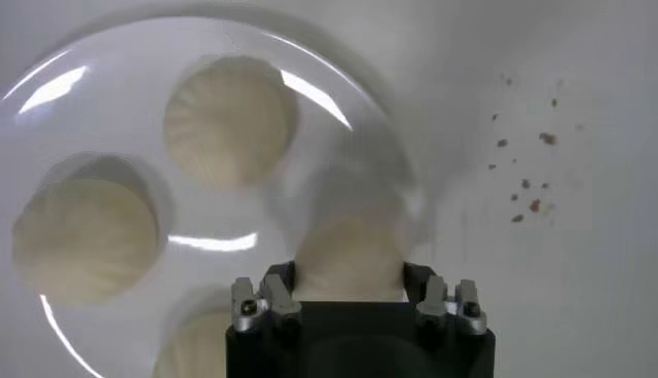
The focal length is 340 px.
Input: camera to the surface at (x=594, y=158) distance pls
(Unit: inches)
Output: 12.0 in
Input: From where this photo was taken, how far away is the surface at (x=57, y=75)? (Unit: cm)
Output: 22.2 cm
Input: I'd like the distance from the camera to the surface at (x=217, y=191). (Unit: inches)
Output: 10.1 in
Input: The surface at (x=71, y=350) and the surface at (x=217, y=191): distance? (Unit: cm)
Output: 16.6 cm
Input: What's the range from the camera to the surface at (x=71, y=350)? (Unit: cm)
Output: 25.6 cm
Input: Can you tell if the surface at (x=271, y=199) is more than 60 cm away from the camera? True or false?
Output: false
